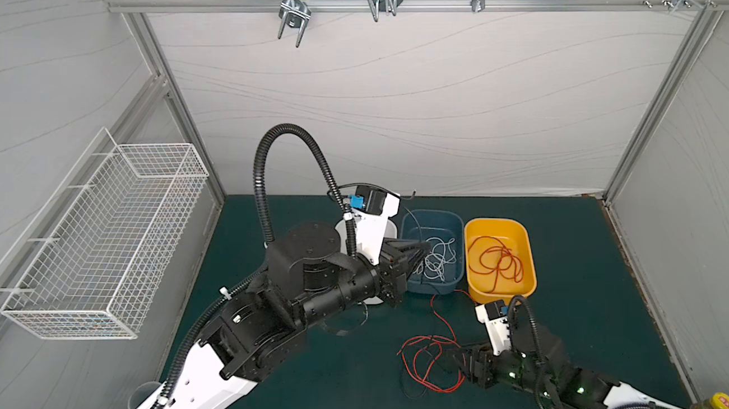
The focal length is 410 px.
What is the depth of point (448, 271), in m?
1.063
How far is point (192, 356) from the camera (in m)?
0.416
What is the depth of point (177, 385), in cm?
40.3
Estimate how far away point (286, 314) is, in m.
0.438
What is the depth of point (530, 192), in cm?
127.0
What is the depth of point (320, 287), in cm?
43.2
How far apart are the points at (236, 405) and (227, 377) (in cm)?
5.4
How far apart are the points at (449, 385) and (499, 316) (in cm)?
23.3
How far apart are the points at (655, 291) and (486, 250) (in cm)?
45.5
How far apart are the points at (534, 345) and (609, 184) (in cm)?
84.7
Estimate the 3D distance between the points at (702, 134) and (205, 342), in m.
1.052
